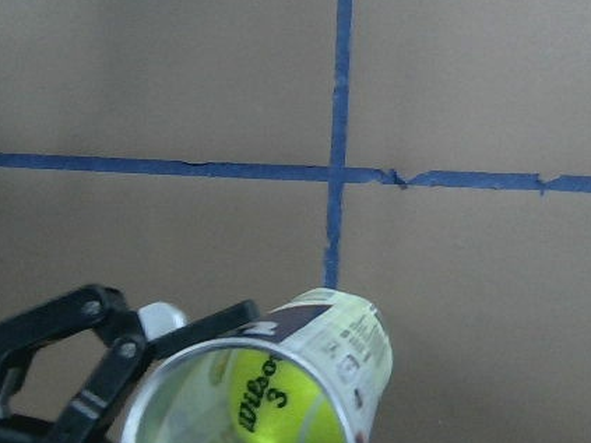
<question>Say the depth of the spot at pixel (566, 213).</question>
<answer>0.381 m, roughly.</answer>
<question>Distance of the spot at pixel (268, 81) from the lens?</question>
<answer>Approximately 0.426 m.</answer>
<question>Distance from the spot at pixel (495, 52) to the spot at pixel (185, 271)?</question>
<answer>Approximately 0.244 m.</answer>
